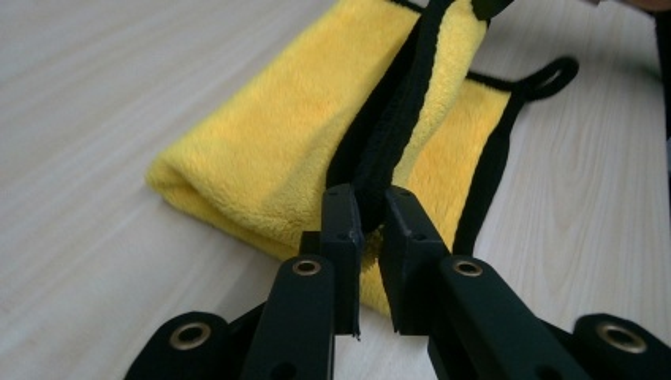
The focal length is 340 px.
Guess how far the cloth at (285, 149) is from the lens.
Answer: Around 179 millimeters.
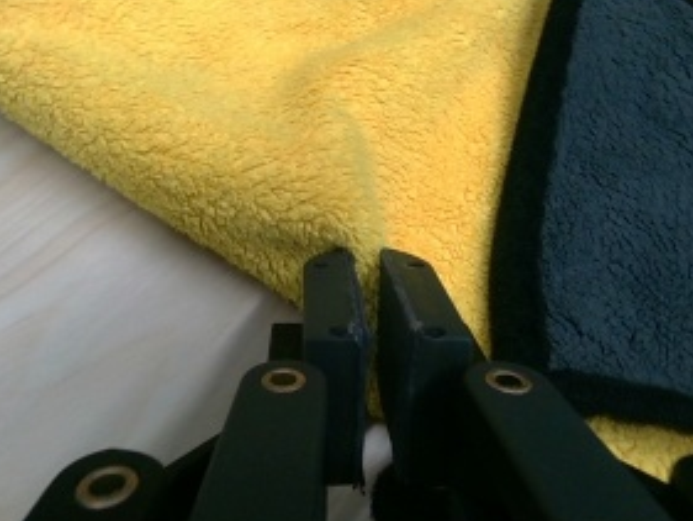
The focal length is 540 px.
Guess how far point (511, 179) is from the lens.
Answer: Around 138 millimeters.
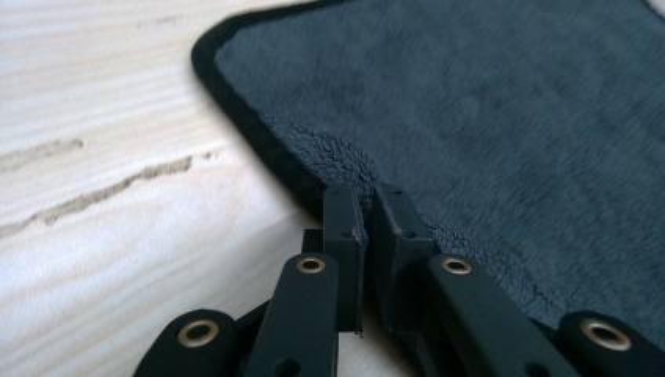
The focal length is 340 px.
Guess how far the cloth at (485, 101) is from the lens.
Answer: Around 175 millimeters.
